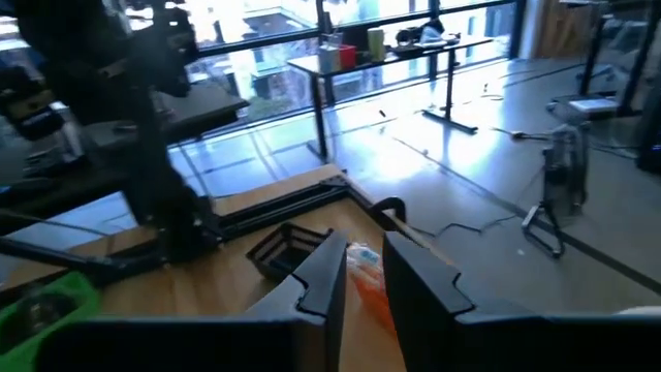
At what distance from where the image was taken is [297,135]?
3.541 meters

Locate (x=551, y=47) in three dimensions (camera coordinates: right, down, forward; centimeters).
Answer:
(298.3, -193.9, 463.1)

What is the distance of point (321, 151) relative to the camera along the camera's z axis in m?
3.020

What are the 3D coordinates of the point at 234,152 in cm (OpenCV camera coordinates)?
(-102.8, -33.6, 336.2)

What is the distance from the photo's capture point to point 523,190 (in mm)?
2271

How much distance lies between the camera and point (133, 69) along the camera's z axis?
34.5 cm

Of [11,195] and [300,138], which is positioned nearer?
[11,195]

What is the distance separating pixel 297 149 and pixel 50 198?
2.474 meters

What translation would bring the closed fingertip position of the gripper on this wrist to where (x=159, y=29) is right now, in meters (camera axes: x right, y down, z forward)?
(-0.195, -0.181, 0.235)

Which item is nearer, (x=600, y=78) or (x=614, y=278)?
(x=614, y=278)

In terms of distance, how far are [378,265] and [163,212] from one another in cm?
42.1

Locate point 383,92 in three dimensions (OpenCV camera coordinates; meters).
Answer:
(0.594, -1.197, 4.295)

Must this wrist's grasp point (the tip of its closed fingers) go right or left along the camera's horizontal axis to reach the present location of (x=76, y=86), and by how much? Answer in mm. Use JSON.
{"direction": "left", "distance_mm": 256}

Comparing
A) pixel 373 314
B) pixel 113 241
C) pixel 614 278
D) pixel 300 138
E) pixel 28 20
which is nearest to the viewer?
pixel 28 20

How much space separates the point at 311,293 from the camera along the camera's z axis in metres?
0.065

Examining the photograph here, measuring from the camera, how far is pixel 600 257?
5.484ft

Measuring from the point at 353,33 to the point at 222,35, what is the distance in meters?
1.509

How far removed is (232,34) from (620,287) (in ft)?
11.763

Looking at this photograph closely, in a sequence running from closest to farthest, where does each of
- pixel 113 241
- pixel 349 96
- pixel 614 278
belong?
pixel 113 241
pixel 614 278
pixel 349 96

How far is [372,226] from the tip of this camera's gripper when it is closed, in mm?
609

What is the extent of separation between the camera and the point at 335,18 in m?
3.692

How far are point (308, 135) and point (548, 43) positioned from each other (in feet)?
12.254

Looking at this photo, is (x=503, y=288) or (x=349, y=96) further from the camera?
(x=349, y=96)

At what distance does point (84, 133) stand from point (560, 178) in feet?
6.813

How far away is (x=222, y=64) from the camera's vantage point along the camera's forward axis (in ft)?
11.291

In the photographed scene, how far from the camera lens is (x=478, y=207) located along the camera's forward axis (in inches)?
85.98

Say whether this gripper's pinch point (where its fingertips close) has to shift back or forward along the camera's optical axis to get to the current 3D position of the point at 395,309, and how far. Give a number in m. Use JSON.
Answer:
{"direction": "back", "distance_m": 0.018}
